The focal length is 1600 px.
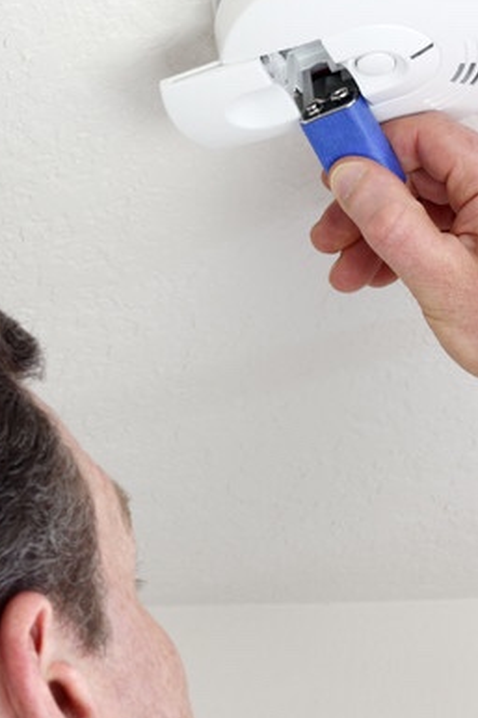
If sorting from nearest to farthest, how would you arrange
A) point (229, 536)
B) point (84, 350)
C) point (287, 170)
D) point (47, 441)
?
point (47, 441)
point (287, 170)
point (84, 350)
point (229, 536)

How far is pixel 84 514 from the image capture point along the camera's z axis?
0.86 metres

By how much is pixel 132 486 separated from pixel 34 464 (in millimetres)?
672

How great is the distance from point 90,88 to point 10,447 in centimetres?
24

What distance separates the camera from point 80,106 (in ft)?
3.16

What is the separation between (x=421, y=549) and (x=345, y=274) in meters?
0.65

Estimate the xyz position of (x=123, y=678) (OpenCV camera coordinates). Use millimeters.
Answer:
(-62, 172, 865)

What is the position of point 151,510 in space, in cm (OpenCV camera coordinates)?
(-8, 15, 155)

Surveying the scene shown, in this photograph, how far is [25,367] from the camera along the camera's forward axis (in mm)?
890

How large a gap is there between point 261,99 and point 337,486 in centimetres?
63

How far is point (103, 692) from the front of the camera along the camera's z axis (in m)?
0.84

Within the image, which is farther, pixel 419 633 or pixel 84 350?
pixel 419 633

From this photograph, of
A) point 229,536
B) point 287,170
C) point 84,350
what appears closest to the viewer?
point 287,170

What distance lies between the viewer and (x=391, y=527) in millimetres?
1585

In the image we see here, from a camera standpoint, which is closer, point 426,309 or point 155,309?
point 426,309

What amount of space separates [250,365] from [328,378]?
7 centimetres

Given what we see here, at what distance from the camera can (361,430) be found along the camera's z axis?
1.38m

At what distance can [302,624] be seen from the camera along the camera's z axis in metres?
1.78

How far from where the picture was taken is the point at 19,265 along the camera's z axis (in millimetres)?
1153

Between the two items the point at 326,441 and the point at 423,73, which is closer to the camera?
the point at 423,73

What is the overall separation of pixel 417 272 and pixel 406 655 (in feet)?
2.94

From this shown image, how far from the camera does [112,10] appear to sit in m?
0.88

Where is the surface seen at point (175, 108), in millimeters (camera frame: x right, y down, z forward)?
(-36, -142, 907)
